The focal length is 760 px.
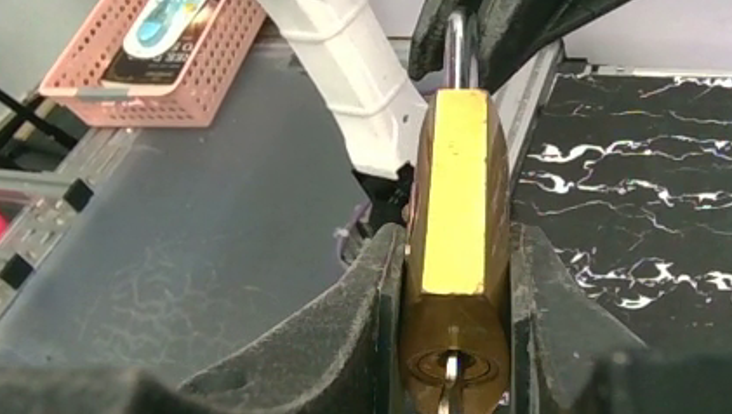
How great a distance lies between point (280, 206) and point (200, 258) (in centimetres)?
9.6

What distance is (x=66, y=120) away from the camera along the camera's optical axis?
2.49 meters

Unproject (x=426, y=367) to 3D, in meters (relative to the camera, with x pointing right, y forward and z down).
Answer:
(0.009, 0.109, 0.023)

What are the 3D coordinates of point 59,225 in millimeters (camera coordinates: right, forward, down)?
(-344, 942, 18)

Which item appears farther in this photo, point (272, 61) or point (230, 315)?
point (272, 61)

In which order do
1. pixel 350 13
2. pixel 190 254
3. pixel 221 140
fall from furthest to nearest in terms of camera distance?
1. pixel 221 140
2. pixel 190 254
3. pixel 350 13

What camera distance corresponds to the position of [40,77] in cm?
265.3

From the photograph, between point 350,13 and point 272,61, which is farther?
point 272,61

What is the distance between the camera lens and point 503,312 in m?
0.10

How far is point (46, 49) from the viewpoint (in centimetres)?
265.4

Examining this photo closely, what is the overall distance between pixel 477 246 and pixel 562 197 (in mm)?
623

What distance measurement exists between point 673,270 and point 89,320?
57.6 centimetres

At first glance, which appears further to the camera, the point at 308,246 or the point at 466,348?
the point at 308,246

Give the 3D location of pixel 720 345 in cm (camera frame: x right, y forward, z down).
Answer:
(27.4, 55.5, 10.9)

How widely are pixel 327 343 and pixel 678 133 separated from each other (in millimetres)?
691

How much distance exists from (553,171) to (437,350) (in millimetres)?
648

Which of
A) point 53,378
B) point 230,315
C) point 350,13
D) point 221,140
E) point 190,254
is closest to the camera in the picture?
point 53,378

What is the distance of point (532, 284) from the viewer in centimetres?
10.7

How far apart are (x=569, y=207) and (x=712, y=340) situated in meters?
0.18

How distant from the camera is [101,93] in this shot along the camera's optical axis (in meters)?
0.95

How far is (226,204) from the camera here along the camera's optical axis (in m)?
0.87

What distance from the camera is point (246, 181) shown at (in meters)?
0.88

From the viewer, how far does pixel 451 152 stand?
0.12m
